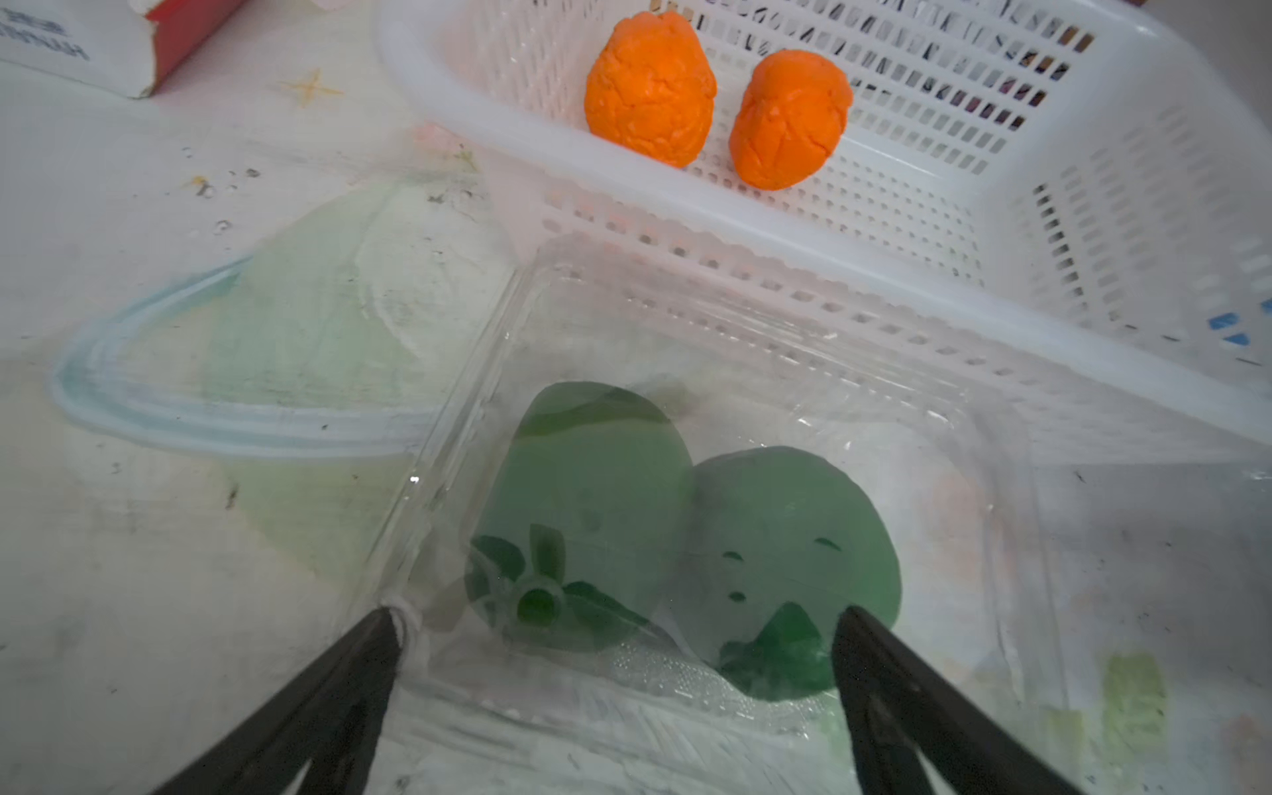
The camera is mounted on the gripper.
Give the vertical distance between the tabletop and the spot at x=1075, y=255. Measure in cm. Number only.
4.1
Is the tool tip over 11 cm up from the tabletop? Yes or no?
No
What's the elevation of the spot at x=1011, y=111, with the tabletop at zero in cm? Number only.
5.2
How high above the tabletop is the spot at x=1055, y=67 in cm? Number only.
7.6
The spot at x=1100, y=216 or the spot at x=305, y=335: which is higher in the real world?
spot at x=1100, y=216
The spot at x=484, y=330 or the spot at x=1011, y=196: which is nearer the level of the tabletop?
spot at x=484, y=330
